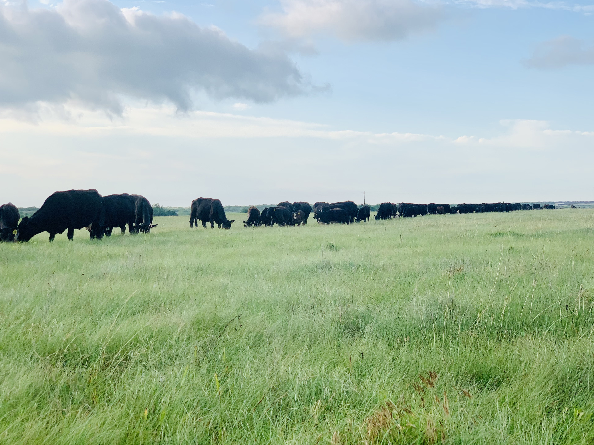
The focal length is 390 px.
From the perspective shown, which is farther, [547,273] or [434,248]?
[434,248]

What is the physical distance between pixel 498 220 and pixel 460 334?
1063 inches

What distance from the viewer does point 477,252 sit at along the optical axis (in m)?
9.65

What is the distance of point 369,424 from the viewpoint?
1.92m

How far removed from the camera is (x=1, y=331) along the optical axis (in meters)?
3.47

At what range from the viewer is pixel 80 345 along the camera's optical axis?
3.28 meters

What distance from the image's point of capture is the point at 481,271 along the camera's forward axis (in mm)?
6788

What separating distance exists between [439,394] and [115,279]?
562 centimetres

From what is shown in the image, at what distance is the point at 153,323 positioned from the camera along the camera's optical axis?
3.81 meters

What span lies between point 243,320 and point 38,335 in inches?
72.9

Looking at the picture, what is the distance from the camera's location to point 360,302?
4.77 m

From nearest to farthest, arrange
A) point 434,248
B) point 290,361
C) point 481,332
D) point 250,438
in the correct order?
point 250,438
point 290,361
point 481,332
point 434,248

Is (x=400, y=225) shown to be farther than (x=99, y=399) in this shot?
Yes

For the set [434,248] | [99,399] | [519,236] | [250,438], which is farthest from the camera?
[519,236]

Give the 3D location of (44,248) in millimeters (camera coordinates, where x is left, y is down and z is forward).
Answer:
(7589, 784, 11630)

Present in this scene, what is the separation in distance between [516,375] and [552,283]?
3.45 m

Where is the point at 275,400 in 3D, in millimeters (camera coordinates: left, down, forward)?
(130, 1102, 2399)

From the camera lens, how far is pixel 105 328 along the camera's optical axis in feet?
11.9

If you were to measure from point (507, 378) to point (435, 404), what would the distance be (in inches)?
32.7

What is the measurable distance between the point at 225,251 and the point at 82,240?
25.0 feet

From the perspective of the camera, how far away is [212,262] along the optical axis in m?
8.74

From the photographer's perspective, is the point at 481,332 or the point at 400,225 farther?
the point at 400,225

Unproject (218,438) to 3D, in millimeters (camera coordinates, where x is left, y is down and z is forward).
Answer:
(416, 1145, 2047)
